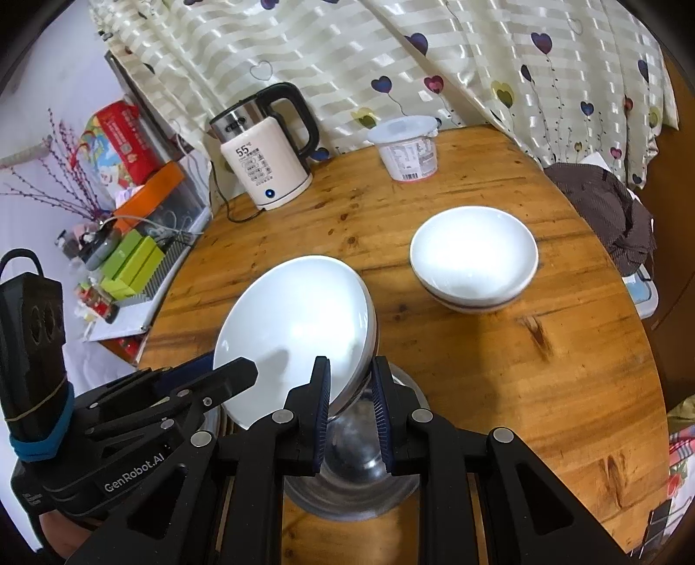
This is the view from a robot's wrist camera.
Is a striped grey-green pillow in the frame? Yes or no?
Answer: no
